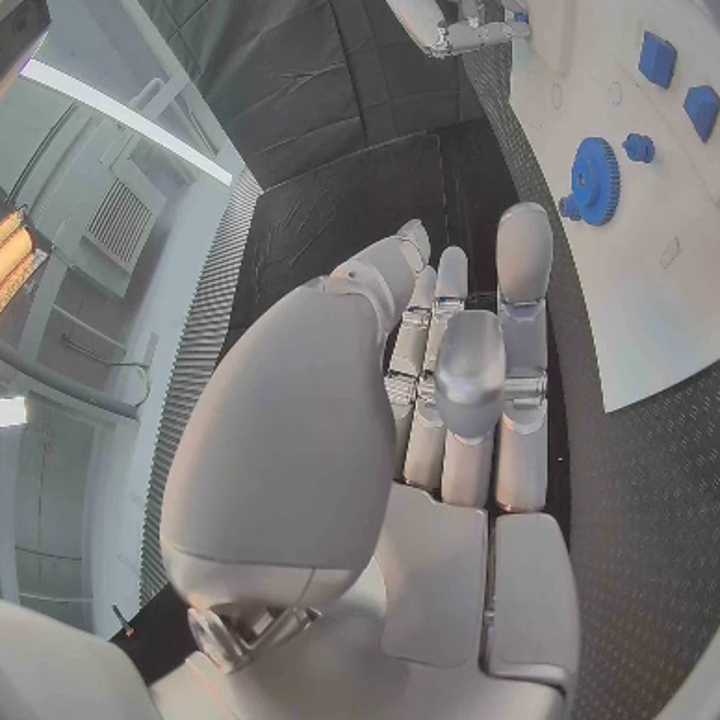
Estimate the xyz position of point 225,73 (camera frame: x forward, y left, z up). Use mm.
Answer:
(743, 618, 1036)

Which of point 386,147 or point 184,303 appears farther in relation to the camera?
point 184,303

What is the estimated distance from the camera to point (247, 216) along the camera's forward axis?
4.144 feet

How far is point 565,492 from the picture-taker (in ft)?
1.534

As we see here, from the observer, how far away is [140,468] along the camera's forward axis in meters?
1.028

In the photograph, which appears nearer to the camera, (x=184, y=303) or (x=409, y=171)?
(x=409, y=171)

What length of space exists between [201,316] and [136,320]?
75.0 centimetres

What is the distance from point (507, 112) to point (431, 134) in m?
0.819

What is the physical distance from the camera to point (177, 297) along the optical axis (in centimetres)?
126.1

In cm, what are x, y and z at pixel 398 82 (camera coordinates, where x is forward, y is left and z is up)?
(80.5, -16.9, 94.3)

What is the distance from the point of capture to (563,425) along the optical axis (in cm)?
49.8

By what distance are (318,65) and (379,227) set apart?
0.651 metres

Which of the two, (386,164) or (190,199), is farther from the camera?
(190,199)

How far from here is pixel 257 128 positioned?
986 millimetres

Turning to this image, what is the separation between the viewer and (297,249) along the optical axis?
3.371ft

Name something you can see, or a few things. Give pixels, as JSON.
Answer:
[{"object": "blue gear", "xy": [592, 182]}]

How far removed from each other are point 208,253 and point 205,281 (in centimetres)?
17.2

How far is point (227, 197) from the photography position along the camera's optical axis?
1412 millimetres
